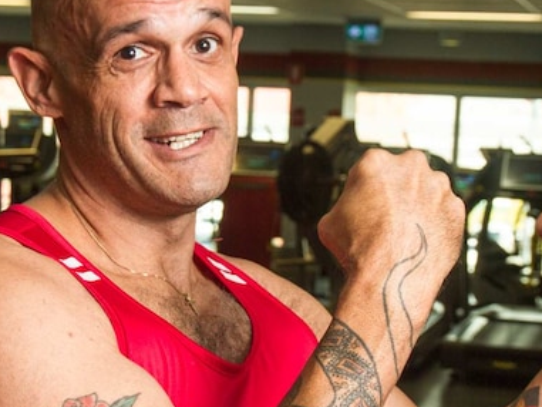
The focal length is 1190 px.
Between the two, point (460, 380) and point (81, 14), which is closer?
point (81, 14)

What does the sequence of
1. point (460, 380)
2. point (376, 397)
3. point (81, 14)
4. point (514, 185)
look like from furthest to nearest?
1. point (514, 185)
2. point (460, 380)
3. point (81, 14)
4. point (376, 397)

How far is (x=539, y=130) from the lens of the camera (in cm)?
1261

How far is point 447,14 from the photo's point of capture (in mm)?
10942

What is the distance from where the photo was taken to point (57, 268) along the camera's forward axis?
40.8 inches

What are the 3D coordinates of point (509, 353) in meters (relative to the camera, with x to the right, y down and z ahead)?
(1.39, 0.88, 6.89)

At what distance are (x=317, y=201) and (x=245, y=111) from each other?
21.8ft

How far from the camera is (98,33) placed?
1.14m

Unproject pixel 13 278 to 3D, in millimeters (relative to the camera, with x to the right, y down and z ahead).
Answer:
(-210, 61, 968)

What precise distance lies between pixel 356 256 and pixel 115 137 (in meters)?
0.28

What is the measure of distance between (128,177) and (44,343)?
26cm

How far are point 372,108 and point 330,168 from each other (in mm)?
6288

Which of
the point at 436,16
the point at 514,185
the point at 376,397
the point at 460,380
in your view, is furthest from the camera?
the point at 436,16

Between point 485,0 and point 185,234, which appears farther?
point 485,0

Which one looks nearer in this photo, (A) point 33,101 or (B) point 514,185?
(A) point 33,101

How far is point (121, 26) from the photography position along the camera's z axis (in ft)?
3.69

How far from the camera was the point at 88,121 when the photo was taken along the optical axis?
1.16 metres

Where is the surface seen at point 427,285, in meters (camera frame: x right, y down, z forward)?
(0.13, 0.07, 1.00)

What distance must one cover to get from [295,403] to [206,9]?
1.38 ft

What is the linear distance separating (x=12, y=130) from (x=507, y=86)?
5.53 metres

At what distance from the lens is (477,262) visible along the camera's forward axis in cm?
849

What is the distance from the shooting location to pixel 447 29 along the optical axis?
1232cm

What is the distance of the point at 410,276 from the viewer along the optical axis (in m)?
0.99
